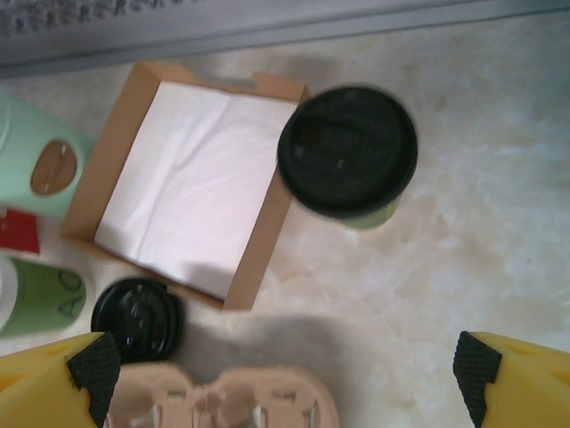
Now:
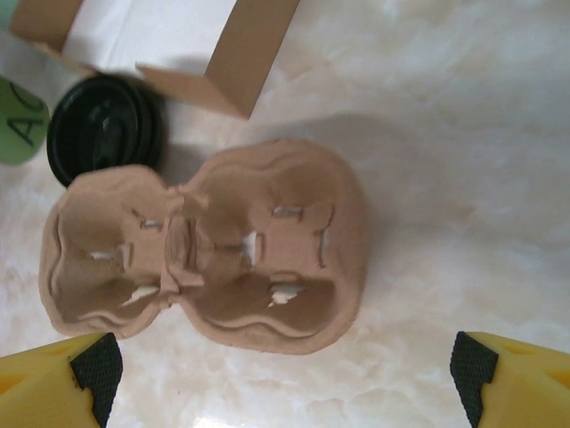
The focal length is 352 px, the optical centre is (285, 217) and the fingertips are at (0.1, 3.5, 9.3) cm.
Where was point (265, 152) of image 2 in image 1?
[269, 373]
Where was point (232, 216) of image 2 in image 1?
[242, 398]
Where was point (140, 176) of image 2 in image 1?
[172, 372]
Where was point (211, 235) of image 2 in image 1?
[228, 417]
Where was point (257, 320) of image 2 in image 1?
out of view
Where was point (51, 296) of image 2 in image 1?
out of view
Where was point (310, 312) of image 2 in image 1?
out of view
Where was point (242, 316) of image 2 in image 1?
out of view
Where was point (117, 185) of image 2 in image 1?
[153, 377]
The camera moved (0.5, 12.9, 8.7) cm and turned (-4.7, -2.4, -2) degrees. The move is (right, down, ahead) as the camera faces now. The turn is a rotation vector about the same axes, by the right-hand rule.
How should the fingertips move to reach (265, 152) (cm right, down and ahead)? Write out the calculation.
Same point in image 1: (269, 373)
Lens distortion: small
With the camera's turn undone = (269, 373) rotated by (4.7, 2.4, 2) degrees = (279, 339)
Parallax in y = 339 - 152 = 187 px
Pixels from centre = 339 - 217 = 122 px
Depth = (focal length × move down - pixels from centre × move ahead) / parallax = (352 × 12.9 - 122 × 8.7) / 187 = (4540.8 - 1061.4) / 187 = 3479.4 / 187 = 18.6 cm
Right of the camera = (x - centre x) × depth / focal length = (265 - 285) × 18.6 / 352 = -1.1 cm
Down from the camera = (y - centre y) × depth / focal length = (152 - 217) × 18.6 / 352 = -3.4 cm
From the fingertips = (right, down, depth) - fingertips = (-1.1, -3.4, 18.6) - (0.1, 3.5, 9.3) = (-1.2, -6.9, 9.3) cm
Between the fingers? no
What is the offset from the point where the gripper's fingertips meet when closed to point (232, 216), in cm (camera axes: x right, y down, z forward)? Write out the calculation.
Same point in image 1: (242, 398)
Lens distortion: small
With the camera's turn undone = (242, 398) rotated by (4.7, 2.4, 2) degrees = (253, 361)
Parallax in y = 361 - 216 = 145 px
Pixels from centre = 361 - 217 = 144 px
Depth = (focal length × move down - pixels from centre × move ahead) / parallax = (352 × 12.9 - 144 × 8.7) / 145 = (4540.8 - 1252.8) / 145 = 3288 / 145 = 22.7 cm
Right of the camera = (x - centre x) × depth / focal length = (232 - 285) × 22.7 / 352 = -3.4 cm
Down from the camera = (y - centre y) × depth / focal length = (216 - 217) × 22.7 / 352 = -0.1 cm
From the fingertips = (right, down, depth) - fingertips = (-3.4, -0.1, 22.7) - (0.1, 3.5, 9.3) = (-3.5, -3.6, 13.4) cm
Between the fingers? no
